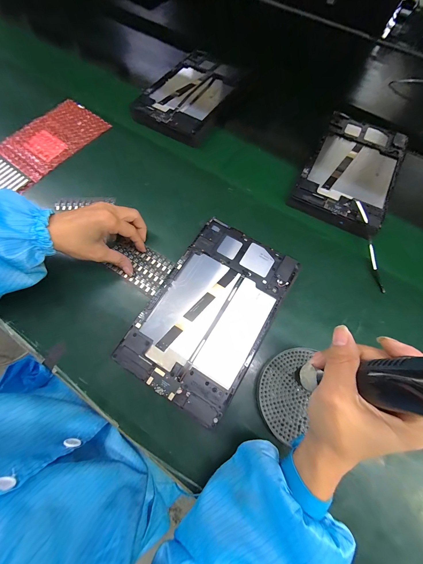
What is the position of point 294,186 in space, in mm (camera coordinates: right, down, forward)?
(141, -163, 384)

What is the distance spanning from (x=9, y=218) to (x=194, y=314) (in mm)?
240

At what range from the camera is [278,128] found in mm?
981

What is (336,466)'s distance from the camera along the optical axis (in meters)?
0.178

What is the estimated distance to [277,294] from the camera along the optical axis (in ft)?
1.010

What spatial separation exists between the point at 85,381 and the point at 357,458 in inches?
11.81

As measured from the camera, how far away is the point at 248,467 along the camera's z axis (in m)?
0.214

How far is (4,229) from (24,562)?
0.286 metres

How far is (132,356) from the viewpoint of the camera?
28.0cm

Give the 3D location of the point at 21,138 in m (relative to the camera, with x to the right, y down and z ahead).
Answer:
(-0.360, -0.272, 0.429)

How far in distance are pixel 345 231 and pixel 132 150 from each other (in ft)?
1.344

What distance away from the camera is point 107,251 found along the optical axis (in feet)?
1.023

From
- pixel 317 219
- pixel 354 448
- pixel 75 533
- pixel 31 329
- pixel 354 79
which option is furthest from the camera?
pixel 354 79

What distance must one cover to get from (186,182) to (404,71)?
0.733 m

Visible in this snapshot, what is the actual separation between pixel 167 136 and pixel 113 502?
56.2cm

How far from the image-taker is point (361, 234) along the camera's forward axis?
36.3 centimetres

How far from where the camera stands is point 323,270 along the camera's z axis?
35.9cm

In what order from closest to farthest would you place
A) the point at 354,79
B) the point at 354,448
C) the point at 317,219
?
the point at 354,448 < the point at 317,219 < the point at 354,79

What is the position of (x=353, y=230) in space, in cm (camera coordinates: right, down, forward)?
(22.9, -8.4, 36.6)

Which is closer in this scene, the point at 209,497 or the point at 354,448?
the point at 354,448

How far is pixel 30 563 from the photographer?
0.540ft

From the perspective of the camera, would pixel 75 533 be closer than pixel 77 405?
Yes

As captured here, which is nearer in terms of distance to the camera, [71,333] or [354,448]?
[354,448]
